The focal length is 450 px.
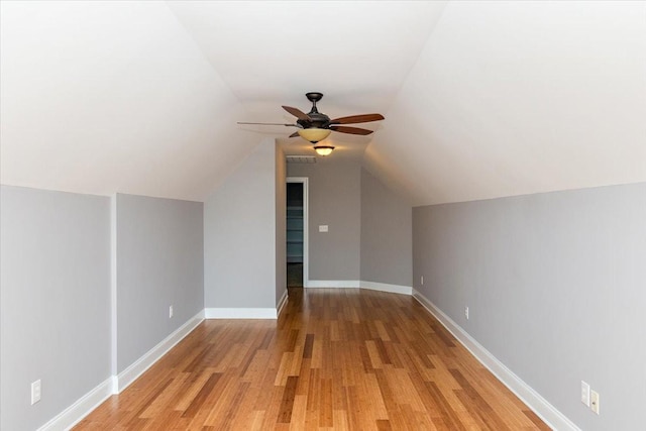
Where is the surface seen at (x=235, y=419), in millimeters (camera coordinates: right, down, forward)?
(-578, 1351, 2955)

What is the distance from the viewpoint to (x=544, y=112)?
2209 mm

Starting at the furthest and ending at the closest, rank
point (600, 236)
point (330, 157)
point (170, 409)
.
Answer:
point (330, 157) → point (170, 409) → point (600, 236)

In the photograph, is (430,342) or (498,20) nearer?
(498,20)

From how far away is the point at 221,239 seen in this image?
18.9ft

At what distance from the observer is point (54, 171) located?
2.50 meters

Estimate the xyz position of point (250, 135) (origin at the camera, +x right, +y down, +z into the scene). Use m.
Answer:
(-0.83, -0.92, 5.12)

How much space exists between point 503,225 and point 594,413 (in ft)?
5.22

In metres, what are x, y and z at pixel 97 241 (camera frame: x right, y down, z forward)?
(-1.61, 0.19, 3.19)

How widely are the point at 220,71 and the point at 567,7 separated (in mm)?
2252

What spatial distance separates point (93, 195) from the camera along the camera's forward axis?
313 centimetres

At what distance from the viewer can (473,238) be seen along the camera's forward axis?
14.3ft

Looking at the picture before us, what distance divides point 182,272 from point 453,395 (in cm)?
312

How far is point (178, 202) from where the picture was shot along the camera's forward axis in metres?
4.84

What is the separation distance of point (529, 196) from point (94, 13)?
284 centimetres

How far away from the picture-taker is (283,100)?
390cm

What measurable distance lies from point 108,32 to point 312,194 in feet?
21.0

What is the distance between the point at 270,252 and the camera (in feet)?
18.8

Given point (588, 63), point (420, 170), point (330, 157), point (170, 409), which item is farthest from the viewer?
point (330, 157)

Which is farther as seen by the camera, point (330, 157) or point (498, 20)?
point (330, 157)

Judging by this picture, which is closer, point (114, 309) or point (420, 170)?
point (114, 309)

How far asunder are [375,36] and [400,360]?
2830mm

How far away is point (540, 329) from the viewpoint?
9.82ft
